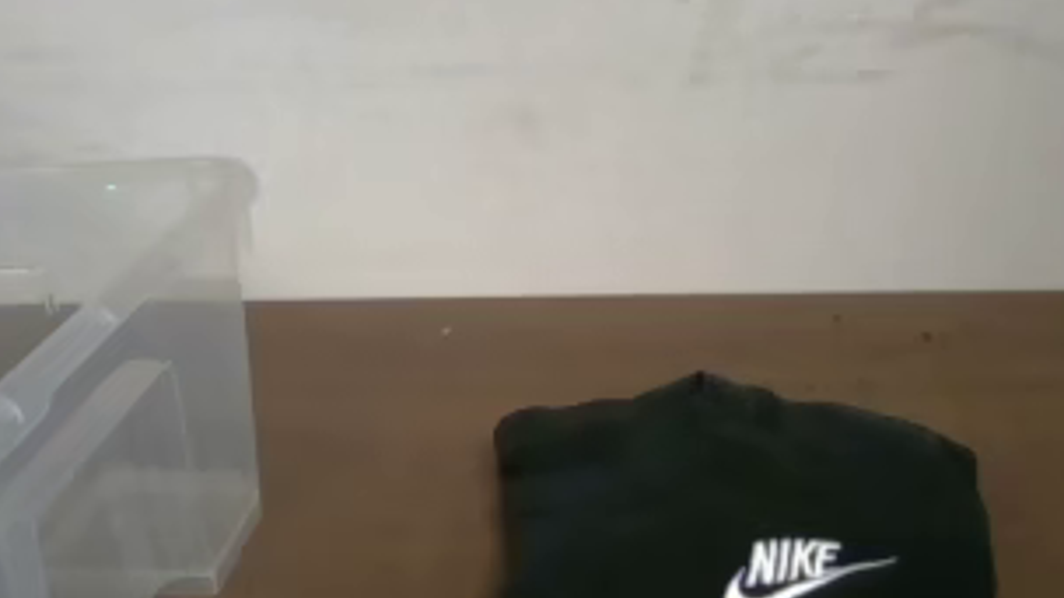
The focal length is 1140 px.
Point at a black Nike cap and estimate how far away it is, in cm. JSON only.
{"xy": [747, 547], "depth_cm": 35.6}
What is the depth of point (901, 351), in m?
0.537
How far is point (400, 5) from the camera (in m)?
0.551
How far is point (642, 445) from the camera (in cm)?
42.6
